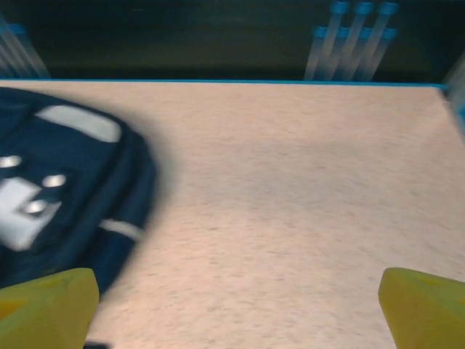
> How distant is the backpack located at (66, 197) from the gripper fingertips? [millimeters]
around 286 mm
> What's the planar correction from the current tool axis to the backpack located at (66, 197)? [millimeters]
left 186 mm, then down 85 mm
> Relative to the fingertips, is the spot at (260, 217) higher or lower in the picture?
higher
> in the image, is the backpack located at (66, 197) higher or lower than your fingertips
higher
